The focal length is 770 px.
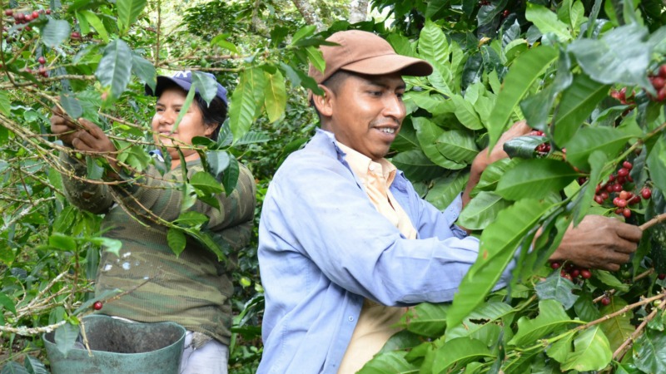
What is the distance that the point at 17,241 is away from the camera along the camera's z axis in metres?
3.58

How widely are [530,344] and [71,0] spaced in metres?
1.55

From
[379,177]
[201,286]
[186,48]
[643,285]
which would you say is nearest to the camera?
[643,285]

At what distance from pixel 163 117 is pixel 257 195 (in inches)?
47.6

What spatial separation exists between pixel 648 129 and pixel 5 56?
1429mm

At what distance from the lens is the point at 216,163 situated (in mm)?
2010

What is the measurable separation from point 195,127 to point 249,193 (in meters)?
0.35

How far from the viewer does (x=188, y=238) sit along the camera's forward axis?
2.69 m

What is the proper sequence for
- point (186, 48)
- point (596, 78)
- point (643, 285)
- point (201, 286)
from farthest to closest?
point (186, 48), point (201, 286), point (643, 285), point (596, 78)

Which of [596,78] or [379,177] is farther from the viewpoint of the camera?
[379,177]

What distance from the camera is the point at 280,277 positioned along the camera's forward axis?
2018 millimetres

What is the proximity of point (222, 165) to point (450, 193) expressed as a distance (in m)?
0.81

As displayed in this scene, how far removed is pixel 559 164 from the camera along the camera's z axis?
98 cm

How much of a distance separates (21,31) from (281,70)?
2.53ft

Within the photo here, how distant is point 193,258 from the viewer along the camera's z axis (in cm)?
274

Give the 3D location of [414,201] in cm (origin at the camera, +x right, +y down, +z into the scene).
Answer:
(25, 4, 235)

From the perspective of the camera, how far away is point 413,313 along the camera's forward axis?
1.80 meters

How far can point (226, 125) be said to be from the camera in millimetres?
2146

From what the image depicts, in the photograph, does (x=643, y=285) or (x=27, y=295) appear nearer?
(x=643, y=285)

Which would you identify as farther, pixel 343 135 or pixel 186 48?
pixel 186 48

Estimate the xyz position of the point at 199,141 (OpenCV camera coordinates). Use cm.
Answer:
(-37, -13, 212)

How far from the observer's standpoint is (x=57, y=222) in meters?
2.66

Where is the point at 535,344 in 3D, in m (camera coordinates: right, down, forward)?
(0.40, 0.31, 1.51)
